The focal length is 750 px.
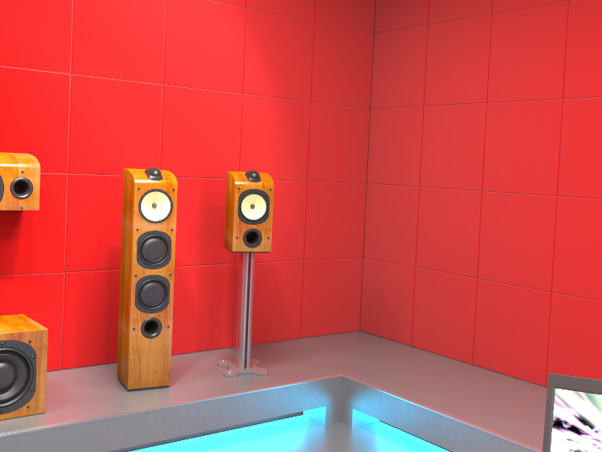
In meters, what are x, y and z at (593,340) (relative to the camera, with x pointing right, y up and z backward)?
(1.44, -0.57, -3.65)

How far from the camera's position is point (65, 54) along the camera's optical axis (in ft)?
12.4

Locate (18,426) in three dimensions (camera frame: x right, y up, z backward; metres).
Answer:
(-1.13, -0.80, -3.09)

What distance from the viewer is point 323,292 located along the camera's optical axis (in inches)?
192

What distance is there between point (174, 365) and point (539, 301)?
197 cm

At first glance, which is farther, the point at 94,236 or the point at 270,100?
the point at 270,100

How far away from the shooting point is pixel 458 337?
437 cm

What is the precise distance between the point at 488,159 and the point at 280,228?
1.33 meters

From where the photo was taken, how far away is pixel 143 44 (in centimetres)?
400

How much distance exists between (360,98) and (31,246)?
2.27 m

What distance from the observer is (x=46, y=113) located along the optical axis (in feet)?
12.3

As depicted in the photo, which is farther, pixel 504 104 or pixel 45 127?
pixel 504 104

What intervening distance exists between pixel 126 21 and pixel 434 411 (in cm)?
250

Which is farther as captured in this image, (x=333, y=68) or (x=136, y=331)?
(x=333, y=68)

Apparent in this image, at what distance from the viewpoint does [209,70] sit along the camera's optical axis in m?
4.24

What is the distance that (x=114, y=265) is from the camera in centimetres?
402

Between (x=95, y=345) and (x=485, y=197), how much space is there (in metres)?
2.26

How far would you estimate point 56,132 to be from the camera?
3.78 meters

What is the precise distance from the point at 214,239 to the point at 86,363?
3.17 ft

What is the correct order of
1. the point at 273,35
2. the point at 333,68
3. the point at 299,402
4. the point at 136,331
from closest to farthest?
the point at 136,331 < the point at 299,402 < the point at 273,35 < the point at 333,68

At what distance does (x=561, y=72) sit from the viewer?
12.4 feet

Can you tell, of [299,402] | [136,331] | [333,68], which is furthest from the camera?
[333,68]

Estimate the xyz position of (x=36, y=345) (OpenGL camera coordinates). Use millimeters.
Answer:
(-1101, -499, -3206)
